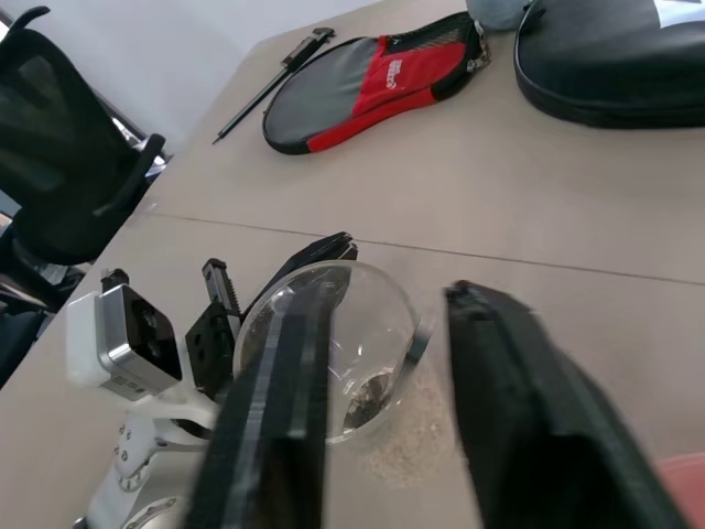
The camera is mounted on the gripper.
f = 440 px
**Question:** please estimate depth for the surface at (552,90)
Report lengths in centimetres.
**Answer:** Depth: 32.6 cm.

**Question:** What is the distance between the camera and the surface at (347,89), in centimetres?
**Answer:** The depth is 49.0 cm.

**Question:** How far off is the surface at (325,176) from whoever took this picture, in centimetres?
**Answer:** It's about 45.4 cm away.

